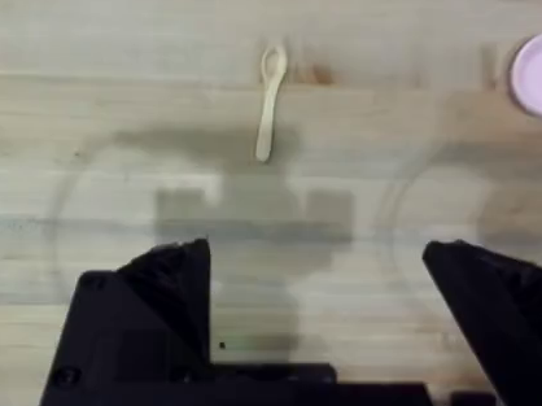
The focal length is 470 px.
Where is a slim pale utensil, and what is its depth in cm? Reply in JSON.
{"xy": [274, 59], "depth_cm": 45.8}
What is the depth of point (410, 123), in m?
0.469
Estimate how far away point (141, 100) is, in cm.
46.0
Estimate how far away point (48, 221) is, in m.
0.469
